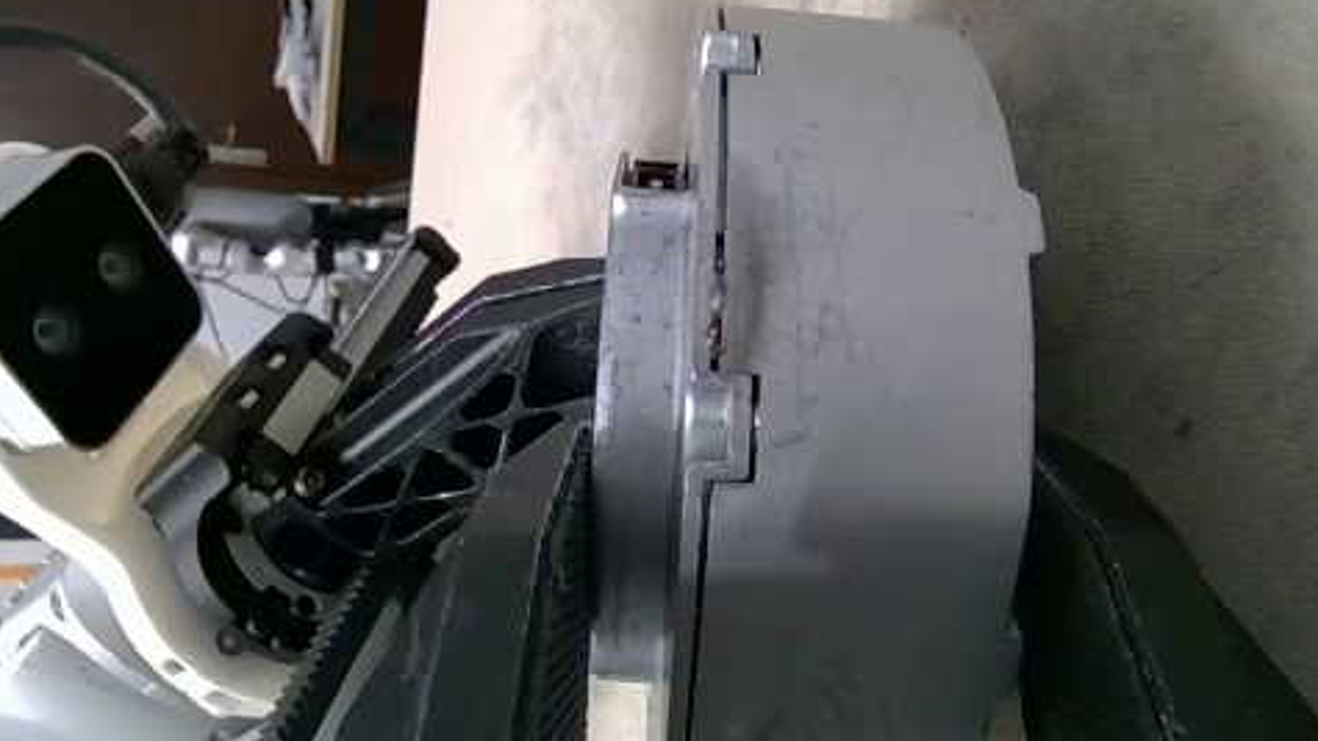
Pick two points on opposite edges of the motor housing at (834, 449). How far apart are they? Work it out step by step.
Real size ~ 3.2 cm
Edge pixels: (596, 440), (1031, 458)
Size in the image = sqrt((1031 - 596)**2 + (458 - 440)**2) = 435 px
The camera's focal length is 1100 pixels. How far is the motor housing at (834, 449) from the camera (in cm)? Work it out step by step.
Distance from the camera = focal length * real size / size in the image = 1100 * 3.2 / 435 = 8.1 cm
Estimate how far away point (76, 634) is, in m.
0.21
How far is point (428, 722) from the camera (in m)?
0.07
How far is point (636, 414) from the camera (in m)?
0.09
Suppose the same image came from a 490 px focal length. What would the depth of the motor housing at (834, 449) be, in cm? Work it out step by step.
Distance from the camera = focal length * real size / size in the image = 490 * 3.2 / 435 = 3.6 cm
